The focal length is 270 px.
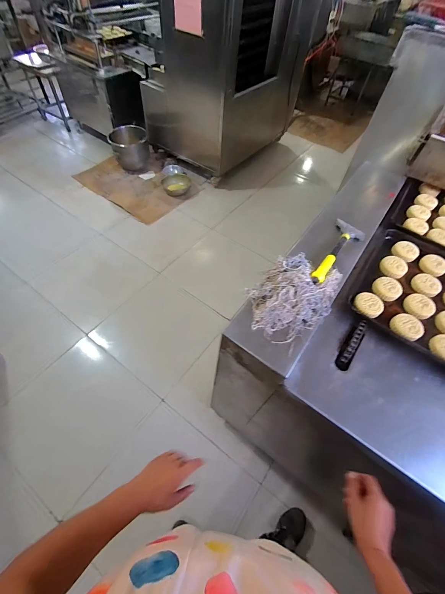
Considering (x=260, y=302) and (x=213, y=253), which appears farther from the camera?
(x=213, y=253)

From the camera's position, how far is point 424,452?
594 millimetres

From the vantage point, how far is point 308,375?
0.636 metres

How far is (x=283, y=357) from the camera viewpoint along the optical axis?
1.983ft

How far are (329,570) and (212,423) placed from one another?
2.326 feet

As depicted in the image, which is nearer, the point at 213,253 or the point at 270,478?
the point at 270,478

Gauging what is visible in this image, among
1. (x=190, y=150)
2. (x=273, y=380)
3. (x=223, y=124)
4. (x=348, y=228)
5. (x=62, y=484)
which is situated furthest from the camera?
(x=190, y=150)

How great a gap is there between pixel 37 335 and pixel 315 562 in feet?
6.182

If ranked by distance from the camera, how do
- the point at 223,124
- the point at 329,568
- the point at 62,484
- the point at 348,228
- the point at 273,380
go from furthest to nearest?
the point at 223,124
the point at 62,484
the point at 329,568
the point at 348,228
the point at 273,380

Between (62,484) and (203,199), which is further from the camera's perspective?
(203,199)

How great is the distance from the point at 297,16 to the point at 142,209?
1.830 meters

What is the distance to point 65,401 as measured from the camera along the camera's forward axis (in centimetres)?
145.5

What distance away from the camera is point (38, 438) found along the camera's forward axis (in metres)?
1.403

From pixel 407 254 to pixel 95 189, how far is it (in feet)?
8.011

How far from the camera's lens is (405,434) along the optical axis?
607 millimetres

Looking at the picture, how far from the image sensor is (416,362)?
0.654 m

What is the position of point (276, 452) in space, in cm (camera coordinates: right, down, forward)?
(25.6, 72.9, 125.4)

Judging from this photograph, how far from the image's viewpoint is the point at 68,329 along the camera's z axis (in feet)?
5.834

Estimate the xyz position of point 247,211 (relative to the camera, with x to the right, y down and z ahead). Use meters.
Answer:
(0.208, -0.701, 2.175)

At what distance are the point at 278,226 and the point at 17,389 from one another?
198.6cm

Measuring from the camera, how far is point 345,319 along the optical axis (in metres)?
0.751

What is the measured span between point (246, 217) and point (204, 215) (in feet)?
1.104

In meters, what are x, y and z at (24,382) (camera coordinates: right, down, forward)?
(-1.033, 0.446, 1.392)
